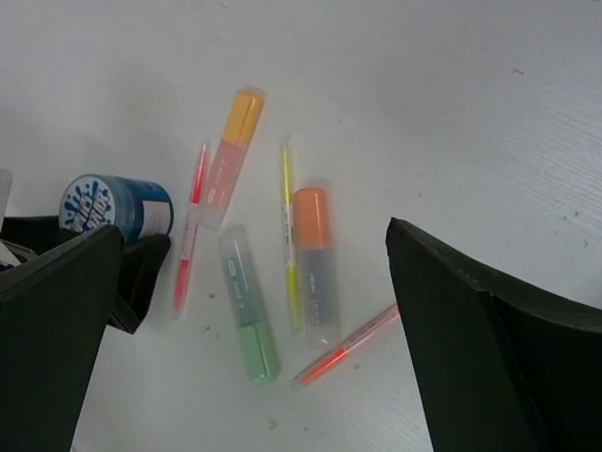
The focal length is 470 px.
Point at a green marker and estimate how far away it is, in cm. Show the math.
Position in the image: (250, 323)
Opposite edges: (228, 228), (267, 382)
Span in the image = √((267 - 228)² + (382 - 228)²) = 159 px
True span ≈ 12.2 cm
Depth = focal length × true span / span in the image = 470 × 12.2 / 159 = 36.1 cm
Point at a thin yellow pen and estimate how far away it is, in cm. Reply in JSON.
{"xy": [290, 241], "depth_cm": 35.8}
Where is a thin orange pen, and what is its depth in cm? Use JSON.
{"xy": [350, 344], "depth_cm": 33.3}
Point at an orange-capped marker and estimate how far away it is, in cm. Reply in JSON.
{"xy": [317, 270], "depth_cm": 33.9}
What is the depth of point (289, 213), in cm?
36.2
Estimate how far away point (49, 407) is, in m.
0.102
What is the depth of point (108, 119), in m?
0.455
